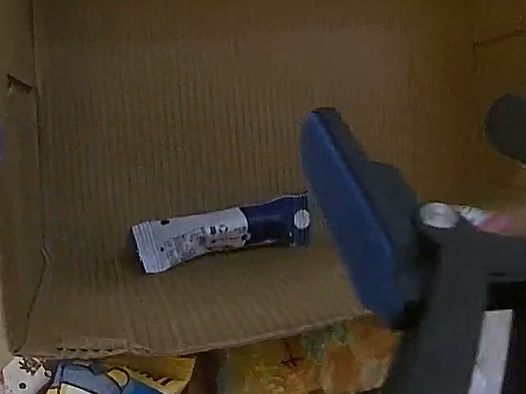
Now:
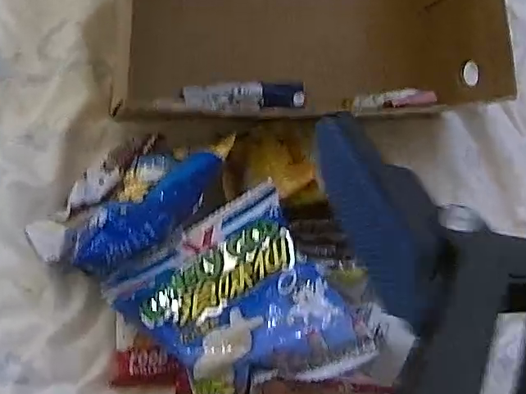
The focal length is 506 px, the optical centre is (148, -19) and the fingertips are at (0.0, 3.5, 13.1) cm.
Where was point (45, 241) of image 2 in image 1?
out of view
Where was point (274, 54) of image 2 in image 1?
[262, 157]
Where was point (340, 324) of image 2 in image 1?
out of view
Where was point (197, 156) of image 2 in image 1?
[140, 392]
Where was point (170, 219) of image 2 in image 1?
out of view
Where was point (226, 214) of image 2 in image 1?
out of view
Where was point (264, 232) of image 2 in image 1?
out of view
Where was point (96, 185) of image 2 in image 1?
[16, 389]
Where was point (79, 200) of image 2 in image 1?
out of view
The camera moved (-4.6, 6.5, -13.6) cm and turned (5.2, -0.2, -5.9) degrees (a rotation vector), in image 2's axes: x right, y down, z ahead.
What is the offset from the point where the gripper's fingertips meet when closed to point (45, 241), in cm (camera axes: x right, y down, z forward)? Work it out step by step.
Same point in image 1: out of view, so can't triangulate
Depth ≈ 25.8 cm
Right of the camera ≈ -5.9 cm
Down from the camera ≈ 14.9 cm
Offset = (right, down, depth) − fingertips = (-5.9, 14.9, 25.8) − (0.0, 3.5, 13.1) = (-5.9, 11.4, 12.7) cm
Between the fingers? no
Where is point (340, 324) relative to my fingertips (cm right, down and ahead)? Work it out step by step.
Same point in image 1: out of view, so can't triangulate
Depth ≈ 18.2 cm
Right of the camera ≈ 8.9 cm
Down from the camera ≈ 15.9 cm
Offset = (right, down, depth) − fingertips = (8.9, 15.9, 18.2) − (0.0, 3.5, 13.1) = (8.9, 12.4, 5.1) cm
Between the fingers? no
